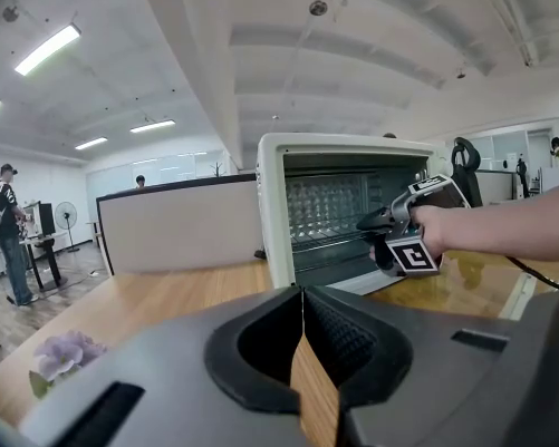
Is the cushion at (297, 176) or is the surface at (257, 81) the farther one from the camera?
No cushion visible
If I'm looking through this camera, how far away is the surface at (304, 345)?
Roughly 195mm
From where this photo was taken, how far away is the surface at (430, 73)?
Roughly 2119mm
Locate the oven with one point.
(278, 210)
